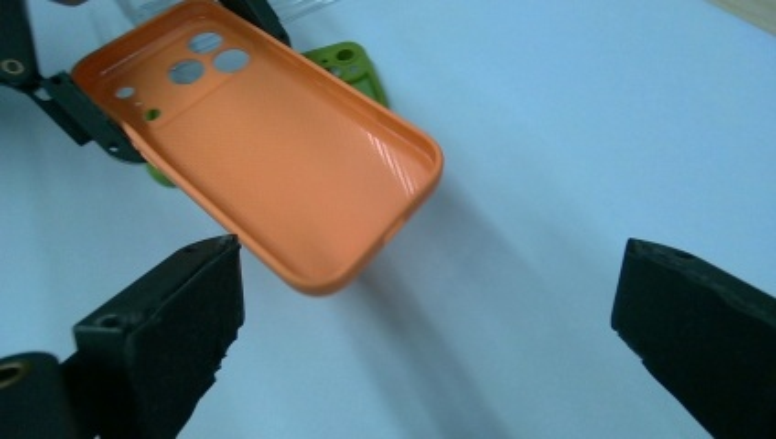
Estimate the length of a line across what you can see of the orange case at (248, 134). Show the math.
Real size ≈ 7.6 cm
Edges: (193, 198), (311, 63)
Size in the image = √((311 - 193)² + (198 - 63)²) = 179 px
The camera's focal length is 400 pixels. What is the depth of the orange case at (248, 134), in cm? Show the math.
Distance = focal length × real size / size in the image = 400 × 7.6 / 179 = 17.0 cm
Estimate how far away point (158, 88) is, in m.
0.179
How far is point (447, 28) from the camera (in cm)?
29.8
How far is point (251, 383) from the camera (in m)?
0.185
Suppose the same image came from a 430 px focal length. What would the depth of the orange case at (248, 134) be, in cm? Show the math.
Distance = focal length × real size / size in the image = 430 × 7.6 / 179 = 18.3 cm
